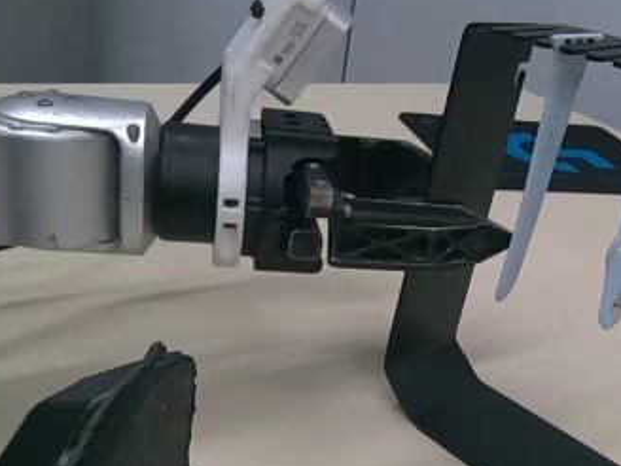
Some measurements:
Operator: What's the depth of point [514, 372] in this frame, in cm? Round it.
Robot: It's about 37 centimetres away.
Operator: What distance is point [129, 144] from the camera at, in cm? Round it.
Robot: I'd estimate 28 centimetres.
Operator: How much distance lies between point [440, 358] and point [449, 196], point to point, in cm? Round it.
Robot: Around 8 centimetres, point to point.
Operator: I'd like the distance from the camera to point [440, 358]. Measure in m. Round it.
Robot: Somewhere near 0.35 metres.
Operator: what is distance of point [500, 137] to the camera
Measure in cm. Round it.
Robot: Looks like 30 centimetres.
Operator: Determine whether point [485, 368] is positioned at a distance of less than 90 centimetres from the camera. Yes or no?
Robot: yes
